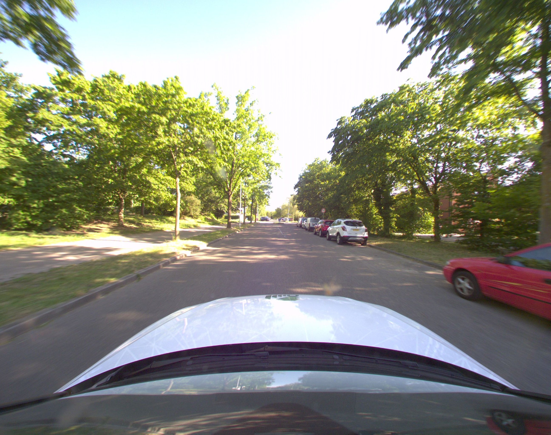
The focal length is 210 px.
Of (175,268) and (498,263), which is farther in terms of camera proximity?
(175,268)

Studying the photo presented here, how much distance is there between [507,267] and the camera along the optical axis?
3.51 meters

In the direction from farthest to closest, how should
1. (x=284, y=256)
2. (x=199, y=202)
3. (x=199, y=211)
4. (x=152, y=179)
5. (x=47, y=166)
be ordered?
(x=199, y=211)
(x=199, y=202)
(x=152, y=179)
(x=47, y=166)
(x=284, y=256)

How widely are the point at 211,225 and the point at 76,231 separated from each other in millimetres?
19943

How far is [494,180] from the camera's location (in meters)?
10.9

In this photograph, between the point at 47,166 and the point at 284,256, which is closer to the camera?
the point at 284,256

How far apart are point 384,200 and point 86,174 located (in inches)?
815

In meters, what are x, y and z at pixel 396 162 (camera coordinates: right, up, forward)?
(7.18, 3.22, 12.58)

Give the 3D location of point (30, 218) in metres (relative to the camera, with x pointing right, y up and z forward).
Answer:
(-12.93, -0.12, 10.71)

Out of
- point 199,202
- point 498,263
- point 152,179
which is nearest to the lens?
point 498,263

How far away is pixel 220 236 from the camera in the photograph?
50.3ft

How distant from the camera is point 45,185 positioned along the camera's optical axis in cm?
1077

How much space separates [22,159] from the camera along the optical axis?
1080cm

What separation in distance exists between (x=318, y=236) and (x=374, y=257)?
9.40 metres

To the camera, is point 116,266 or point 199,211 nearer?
point 116,266

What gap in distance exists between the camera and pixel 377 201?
660 inches

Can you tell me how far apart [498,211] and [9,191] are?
21.5 metres

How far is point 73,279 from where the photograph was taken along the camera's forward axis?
4.53 metres

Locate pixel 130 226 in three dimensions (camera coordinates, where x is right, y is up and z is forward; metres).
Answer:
(-12.47, -0.86, 17.31)

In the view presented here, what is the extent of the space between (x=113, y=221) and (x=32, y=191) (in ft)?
28.5

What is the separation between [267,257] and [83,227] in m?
14.3

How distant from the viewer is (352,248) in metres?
11.4

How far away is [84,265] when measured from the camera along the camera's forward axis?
5.76 m
